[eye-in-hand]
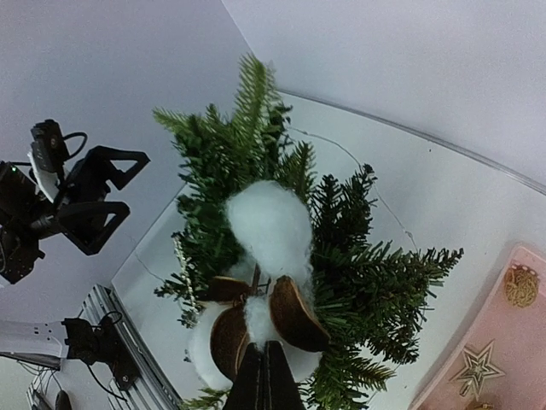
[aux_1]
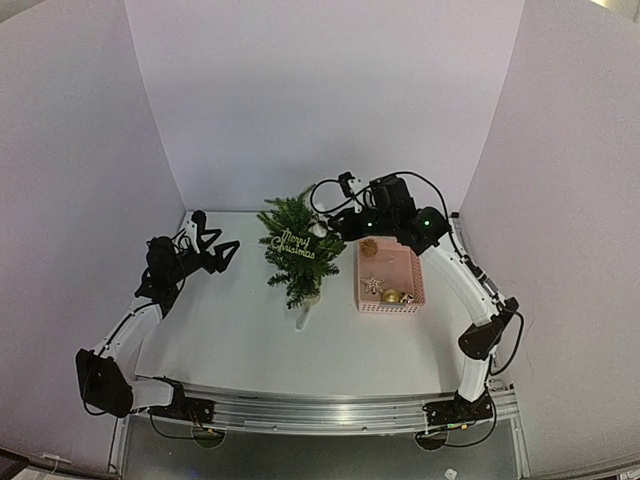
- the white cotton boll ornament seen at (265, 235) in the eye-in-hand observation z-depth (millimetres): 112
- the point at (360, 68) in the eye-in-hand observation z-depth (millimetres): 521
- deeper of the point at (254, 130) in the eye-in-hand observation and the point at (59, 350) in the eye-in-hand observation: point at (59, 350) in the eye-in-hand observation
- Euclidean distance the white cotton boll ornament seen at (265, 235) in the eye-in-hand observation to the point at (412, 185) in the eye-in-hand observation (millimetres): 464
